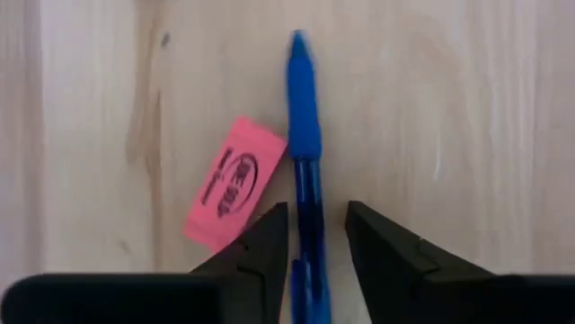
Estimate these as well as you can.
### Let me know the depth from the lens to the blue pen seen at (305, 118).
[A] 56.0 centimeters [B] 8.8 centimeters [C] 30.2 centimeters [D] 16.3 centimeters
B

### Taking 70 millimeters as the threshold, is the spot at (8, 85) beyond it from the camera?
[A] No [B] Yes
B

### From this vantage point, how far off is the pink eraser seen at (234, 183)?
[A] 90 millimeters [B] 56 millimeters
A

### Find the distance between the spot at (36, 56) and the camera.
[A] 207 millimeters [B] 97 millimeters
B

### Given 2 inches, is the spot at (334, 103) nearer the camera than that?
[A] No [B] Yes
A

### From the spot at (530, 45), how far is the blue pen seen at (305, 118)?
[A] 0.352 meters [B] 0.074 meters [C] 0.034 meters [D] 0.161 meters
B

